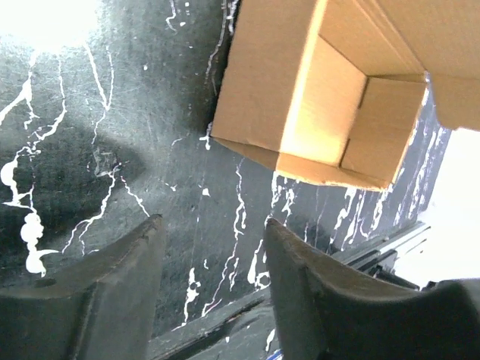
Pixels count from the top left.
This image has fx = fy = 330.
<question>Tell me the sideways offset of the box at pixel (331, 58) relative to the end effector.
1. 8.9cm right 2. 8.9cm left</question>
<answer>1.</answer>
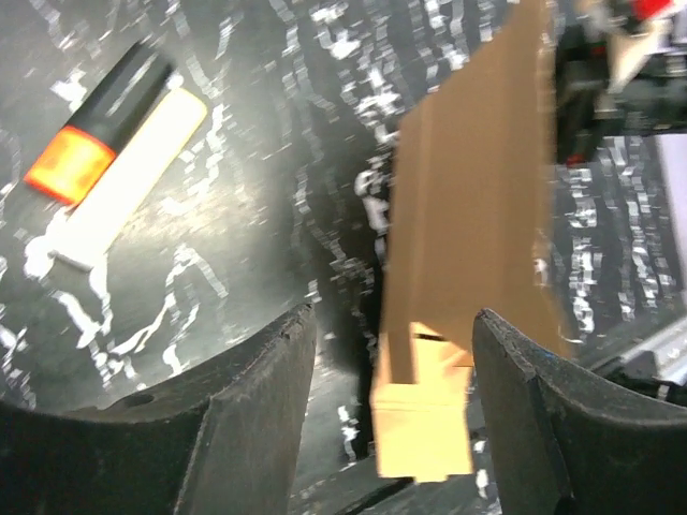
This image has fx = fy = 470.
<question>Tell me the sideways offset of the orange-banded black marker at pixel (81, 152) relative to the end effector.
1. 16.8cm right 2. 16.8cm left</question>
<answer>2.</answer>
